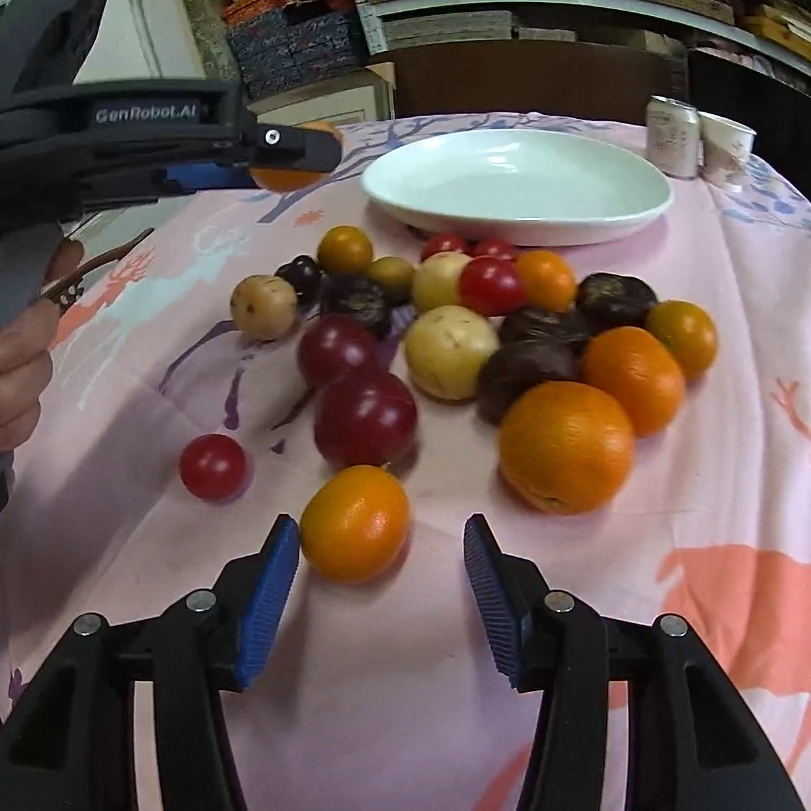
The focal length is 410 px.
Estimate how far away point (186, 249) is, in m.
0.36
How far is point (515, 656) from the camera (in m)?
0.06
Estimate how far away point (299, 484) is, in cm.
16.9
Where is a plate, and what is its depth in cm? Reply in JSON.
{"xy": [520, 184], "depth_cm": 30.0}
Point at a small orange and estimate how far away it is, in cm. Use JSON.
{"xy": [356, 524], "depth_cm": 11.2}
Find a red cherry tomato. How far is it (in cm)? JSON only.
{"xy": [213, 467], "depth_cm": 16.1}
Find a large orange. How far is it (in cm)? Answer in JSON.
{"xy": [567, 445], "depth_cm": 11.2}
